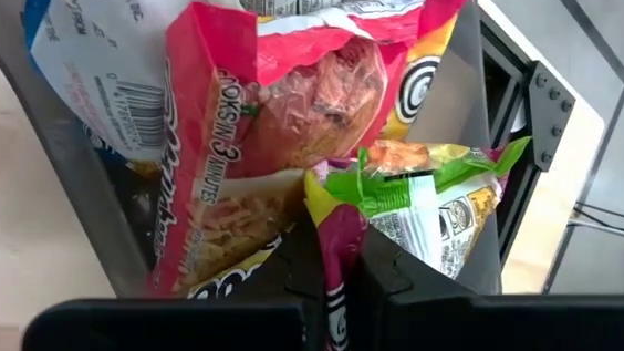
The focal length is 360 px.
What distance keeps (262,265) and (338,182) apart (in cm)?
3.6

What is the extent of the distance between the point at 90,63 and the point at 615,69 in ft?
8.70

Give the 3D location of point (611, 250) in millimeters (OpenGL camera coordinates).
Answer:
(1965, -493, -2423)

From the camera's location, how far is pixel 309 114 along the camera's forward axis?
84mm

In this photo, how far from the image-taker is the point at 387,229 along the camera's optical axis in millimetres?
104

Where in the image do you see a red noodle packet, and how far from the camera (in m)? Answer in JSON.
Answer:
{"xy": [248, 133], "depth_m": 0.079}

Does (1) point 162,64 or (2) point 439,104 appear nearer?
(1) point 162,64

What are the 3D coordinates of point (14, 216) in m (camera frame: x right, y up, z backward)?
(-0.116, -0.016, -0.136)

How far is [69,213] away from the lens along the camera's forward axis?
0.473ft

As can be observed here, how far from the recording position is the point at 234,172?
8.5 centimetres

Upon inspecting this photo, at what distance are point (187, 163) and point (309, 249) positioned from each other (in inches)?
1.37

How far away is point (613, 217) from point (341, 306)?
298.9 cm

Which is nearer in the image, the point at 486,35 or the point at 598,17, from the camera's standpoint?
the point at 486,35

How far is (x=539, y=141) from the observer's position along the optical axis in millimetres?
261

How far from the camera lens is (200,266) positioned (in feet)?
0.34

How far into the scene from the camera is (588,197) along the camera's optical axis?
84.57 inches

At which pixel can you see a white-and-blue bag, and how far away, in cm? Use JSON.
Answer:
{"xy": [93, 44], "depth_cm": 7.5}

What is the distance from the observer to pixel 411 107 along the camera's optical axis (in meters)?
0.11

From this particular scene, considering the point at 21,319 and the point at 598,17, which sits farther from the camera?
the point at 598,17
